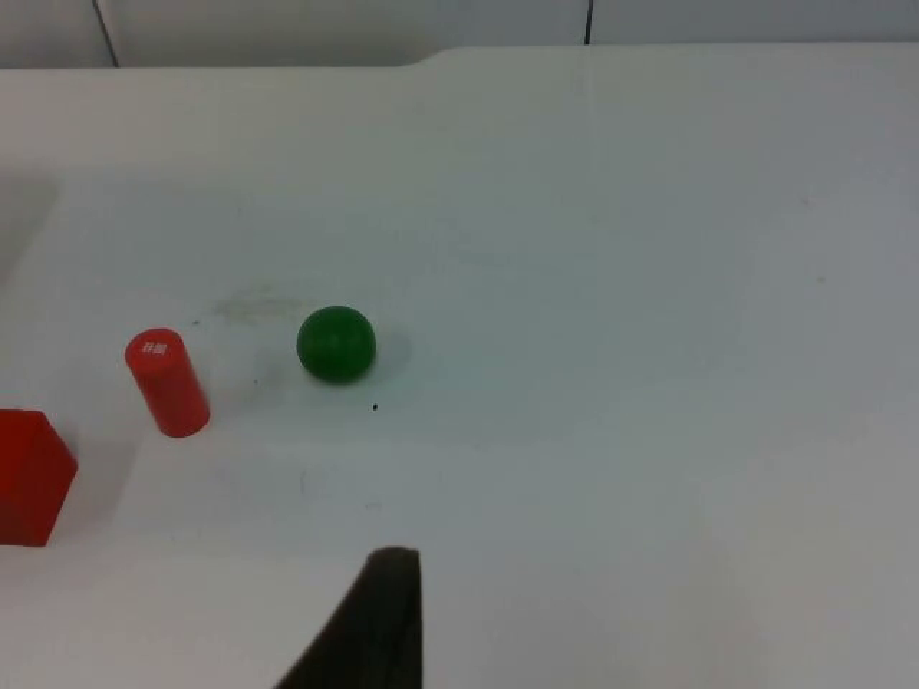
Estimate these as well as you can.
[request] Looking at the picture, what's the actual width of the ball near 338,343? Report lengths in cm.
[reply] about 4.4 cm
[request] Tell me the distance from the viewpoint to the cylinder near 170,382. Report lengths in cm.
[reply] about 43.9 cm
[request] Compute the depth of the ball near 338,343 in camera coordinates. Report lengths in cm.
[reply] about 47.3 cm
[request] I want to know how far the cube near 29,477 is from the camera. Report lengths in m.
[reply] about 0.415 m
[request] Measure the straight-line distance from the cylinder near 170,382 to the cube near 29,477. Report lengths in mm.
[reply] about 76 mm
